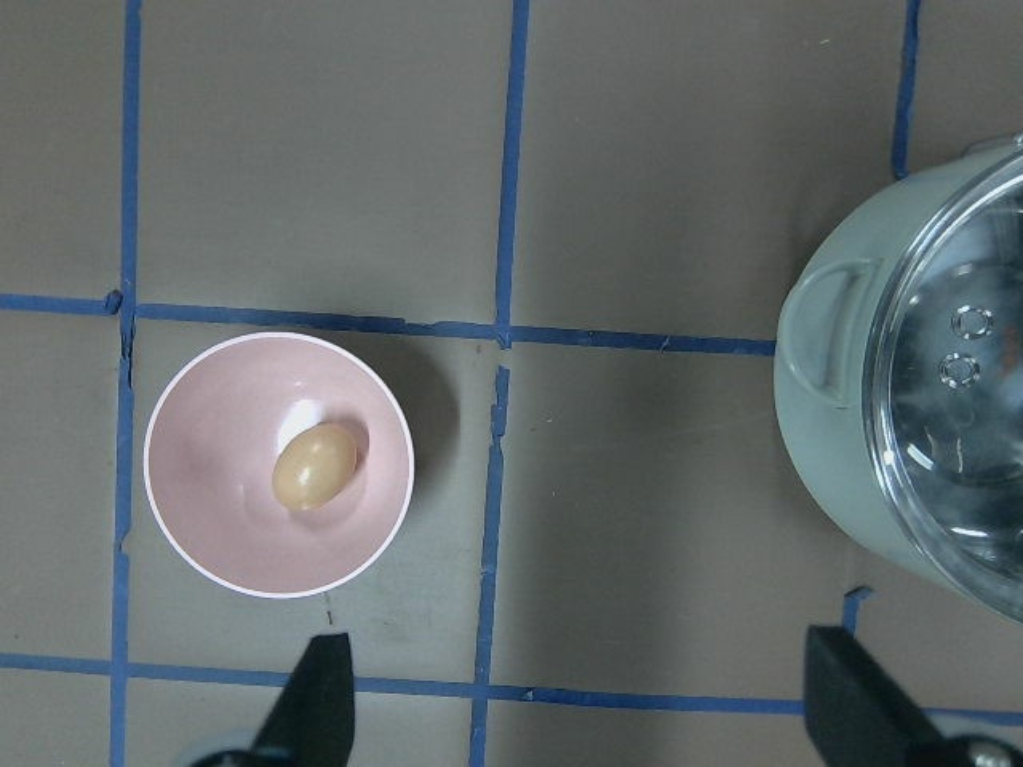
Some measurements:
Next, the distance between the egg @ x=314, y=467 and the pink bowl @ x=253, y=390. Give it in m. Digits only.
0.066

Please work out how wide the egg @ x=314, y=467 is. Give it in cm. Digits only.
4.1

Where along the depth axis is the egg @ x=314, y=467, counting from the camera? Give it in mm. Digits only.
440

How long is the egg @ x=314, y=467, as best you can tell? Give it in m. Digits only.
0.058

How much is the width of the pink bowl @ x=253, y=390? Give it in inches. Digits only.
5.8

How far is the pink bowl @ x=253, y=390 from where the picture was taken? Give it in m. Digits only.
0.460

